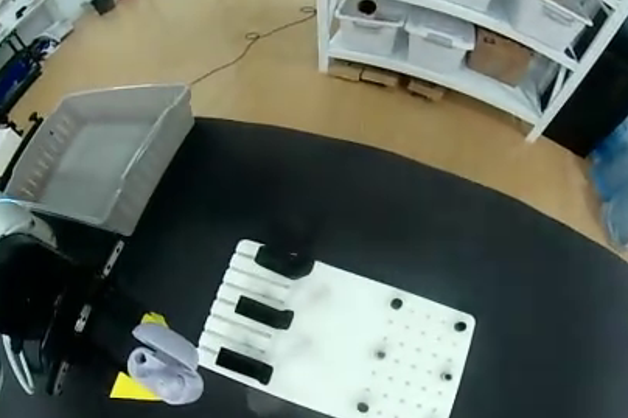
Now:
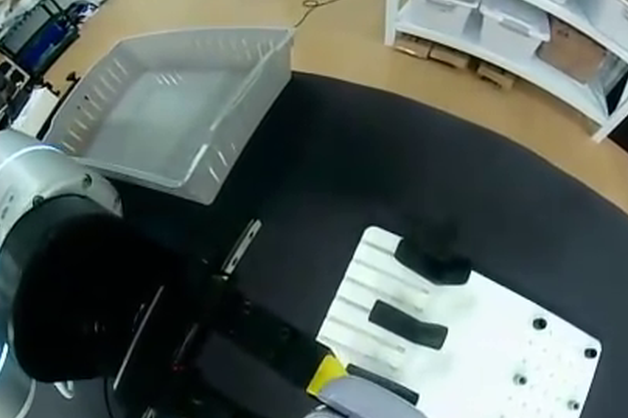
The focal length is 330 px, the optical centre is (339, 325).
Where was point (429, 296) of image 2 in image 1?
[290, 289]
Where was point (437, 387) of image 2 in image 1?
[298, 364]
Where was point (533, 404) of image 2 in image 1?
[401, 377]
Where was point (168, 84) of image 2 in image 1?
[103, 136]
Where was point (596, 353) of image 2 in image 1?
[466, 326]
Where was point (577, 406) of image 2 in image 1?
[451, 377]
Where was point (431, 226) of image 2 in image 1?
[293, 232]
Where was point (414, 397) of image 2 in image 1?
[269, 369]
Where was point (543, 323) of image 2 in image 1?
[399, 303]
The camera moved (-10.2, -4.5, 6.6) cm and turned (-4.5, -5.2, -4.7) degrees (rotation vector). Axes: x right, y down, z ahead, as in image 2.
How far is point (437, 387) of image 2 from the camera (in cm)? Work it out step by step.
Match in image 1: (298, 364)
Lens distortion: small
Without the rotation = (298, 364) rotated by (4.5, 5.2, 4.7) degrees = (326, 336)
Parallax in x = 326 - 437 = -111 px
Pixels from centre = 326 - 339 = -13 px
Depth = (focal length × move right - pixels from centre × move ahead) / parallax = (330 × (-10.2) - (-13) × 6.6) / (-111) = (-3366 - (-85.8)) / (-111) = -3280.2 / (-111) = 29.6 cm
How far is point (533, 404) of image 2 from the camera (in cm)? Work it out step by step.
Match in image 1: (401, 377)
Lens distortion: too large to triangulate
Estimated depth ≈ 28.6 cm
